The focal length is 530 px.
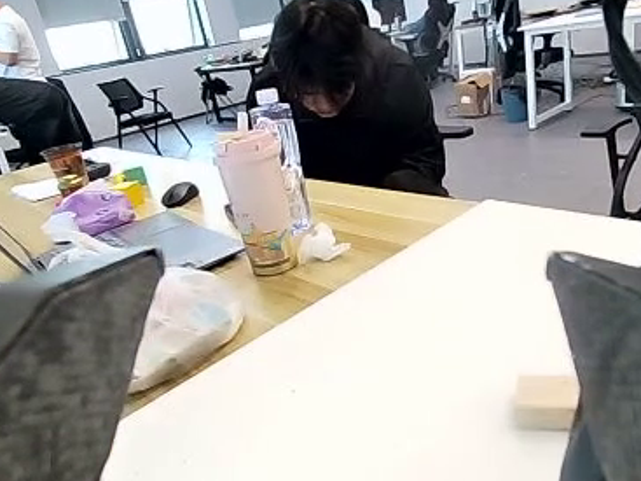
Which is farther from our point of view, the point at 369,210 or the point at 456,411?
the point at 369,210

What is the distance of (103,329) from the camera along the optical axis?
0.256ft

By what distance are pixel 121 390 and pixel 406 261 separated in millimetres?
464

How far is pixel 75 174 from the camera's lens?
37.77 inches

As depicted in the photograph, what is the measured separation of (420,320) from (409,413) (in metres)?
0.101

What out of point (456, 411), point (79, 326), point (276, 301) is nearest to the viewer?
point (79, 326)

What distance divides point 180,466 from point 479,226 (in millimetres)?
385

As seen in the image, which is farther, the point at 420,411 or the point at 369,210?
the point at 369,210

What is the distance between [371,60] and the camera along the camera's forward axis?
0.990 meters

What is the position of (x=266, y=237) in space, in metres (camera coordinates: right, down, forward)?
(-0.059, -0.004, 0.581)

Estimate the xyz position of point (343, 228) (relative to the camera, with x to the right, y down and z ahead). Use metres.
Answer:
(0.028, -0.015, 0.648)

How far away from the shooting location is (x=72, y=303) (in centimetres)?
7.1

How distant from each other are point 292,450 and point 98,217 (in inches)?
20.65

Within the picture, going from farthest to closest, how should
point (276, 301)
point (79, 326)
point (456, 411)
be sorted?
point (276, 301)
point (456, 411)
point (79, 326)

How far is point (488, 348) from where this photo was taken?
0.398 meters

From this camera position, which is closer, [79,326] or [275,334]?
[79,326]

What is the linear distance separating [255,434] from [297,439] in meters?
0.029

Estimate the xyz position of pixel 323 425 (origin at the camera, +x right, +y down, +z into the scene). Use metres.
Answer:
(0.003, 0.122, 0.357)

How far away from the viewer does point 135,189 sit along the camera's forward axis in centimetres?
82.4

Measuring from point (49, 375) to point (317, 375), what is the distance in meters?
0.344

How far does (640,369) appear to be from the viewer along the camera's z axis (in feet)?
0.219

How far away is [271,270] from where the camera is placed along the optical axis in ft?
1.941

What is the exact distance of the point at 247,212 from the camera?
0.577 metres
